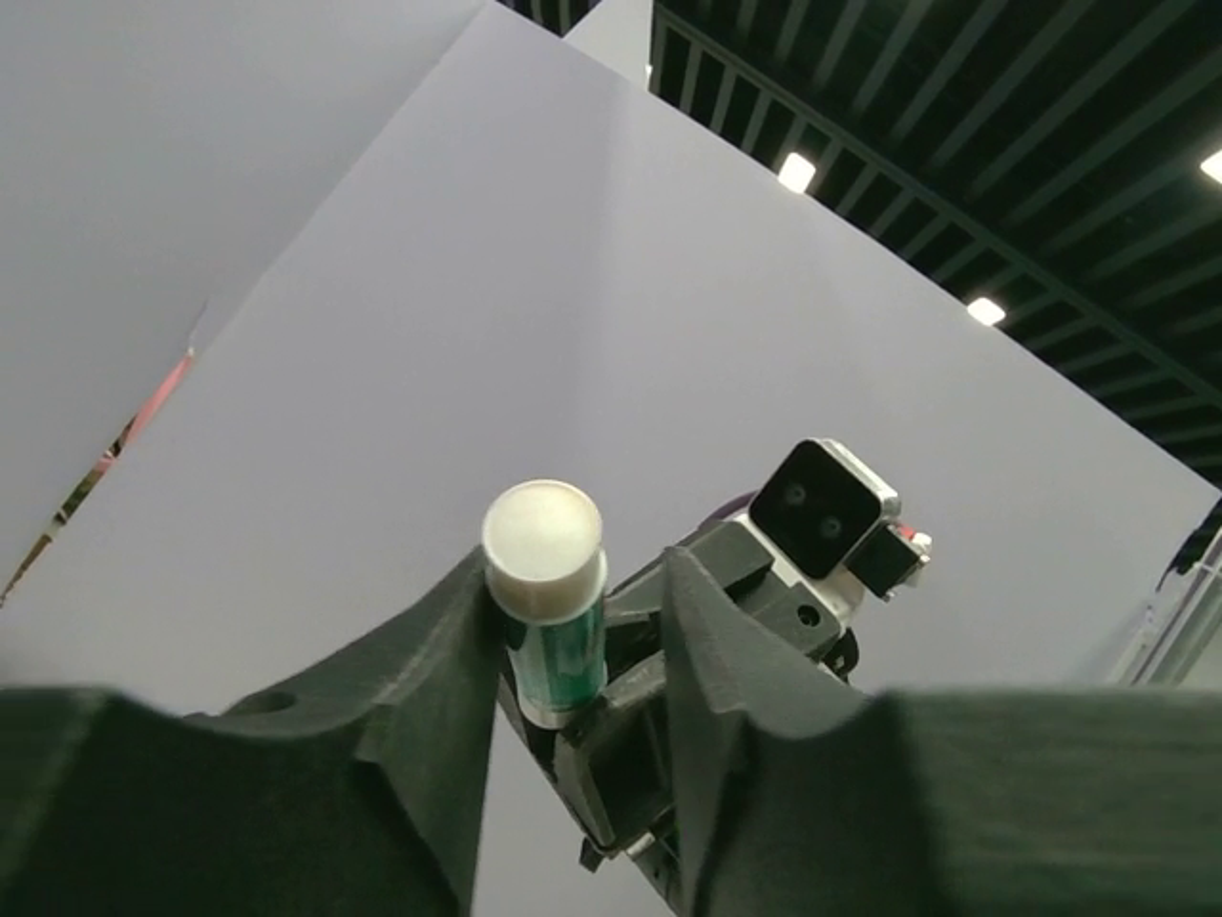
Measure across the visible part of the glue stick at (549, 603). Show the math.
True size ~ 1.6 cm
Endpoints: (503, 610), (602, 597)
Apparent size = sqrt((602 - 503)**2 + (610 - 597)**2) = 100 px
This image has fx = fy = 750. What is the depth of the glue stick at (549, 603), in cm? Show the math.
Distance from the camera = focal length * true size / apparent size = 750 * 1.6 / 100 = 12.0 cm
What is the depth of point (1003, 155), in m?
2.211
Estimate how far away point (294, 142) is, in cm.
78.3
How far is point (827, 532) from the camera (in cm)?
27.7
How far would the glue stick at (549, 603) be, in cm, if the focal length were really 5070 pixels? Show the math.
Distance from the camera = focal length * true size / apparent size = 5070 * 1.6 / 100 = 81.1 cm
